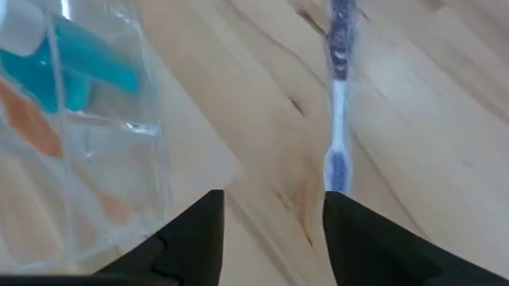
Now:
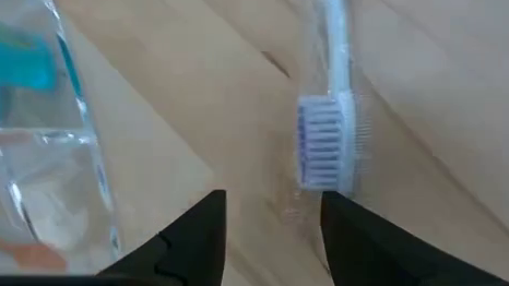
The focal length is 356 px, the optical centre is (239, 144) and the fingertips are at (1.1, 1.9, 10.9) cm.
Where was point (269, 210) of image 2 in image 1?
[277, 198]
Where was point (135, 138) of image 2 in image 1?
[191, 137]
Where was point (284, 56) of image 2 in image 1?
[303, 103]
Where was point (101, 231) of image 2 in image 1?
[155, 199]
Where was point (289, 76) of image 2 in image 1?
[303, 115]
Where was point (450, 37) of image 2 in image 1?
[407, 114]
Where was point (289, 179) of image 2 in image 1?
[294, 180]
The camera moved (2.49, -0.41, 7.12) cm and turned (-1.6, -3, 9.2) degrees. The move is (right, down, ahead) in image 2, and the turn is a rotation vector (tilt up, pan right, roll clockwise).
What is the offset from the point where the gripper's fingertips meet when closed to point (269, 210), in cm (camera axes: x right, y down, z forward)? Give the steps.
Match in image 1: (277, 198)
Lens distortion: small
Corrected for the turn = (277, 198) rotated by (1.6, 3, -9.2) degrees = (303, 180)
Disparity in x = 303 - 269 = 34 px
Pixels from centre = 303 - 239 = 64 px
Depth = (focal length × move right - pixels from centre × move ahead) / disparity = (356 × 2.49 - 64 × 7.12) / 34 = (886.44 - 455.68) / 34 = 430.76 / 34 = 12.7 cm
Right of the camera = (x - centre x) × depth / focal length = (269 - 239) × 12.7 / 356 = 1.1 cm
Down from the camera = (y - centre y) × depth / focal length = (210 - 144) × 12.7 / 356 = 2.4 cm
Offset = (right, down, depth) - fingertips = (1.1, 2.4, 12.7) - (1.1, 1.9, 10.9) = (0.0, 0.5, 1.8) cm
Is that point where the fingertips would close? maybe
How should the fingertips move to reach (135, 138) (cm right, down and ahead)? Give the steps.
Match in image 1: (191, 137)
Lens distortion: small
Corrected for the turn = (191, 137) rotated by (1.6, 3, -9.2) degrees = (208, 133)
Disparity in x = 208 - 135 = 73 px
Pixels from centre = 208 - 239 = -31 px
Depth = (focal length × move right - pixels from centre × move ahead) / disparity = (356 × 2.49 - (-31) × 7.12) / 73 = (886.44 - (-220.72)) / 73 = 1107.16 / 73 = 15.2 cm
Right of the camera = (x - centre x) × depth / focal length = (135 - 239) × 15.2 / 356 = -4.4 cm
Down from the camera = (y - centre y) × depth / focal length = (138 - 144) × 15.2 / 356 = -0.3 cm
Offset = (right, down, depth) - fingertips = (-4.4, -0.3, 15.2) - (1.1, 1.9, 10.9) = (-5.5, -2.2, 4.3) cm
Is that point where the fingertips would close? no
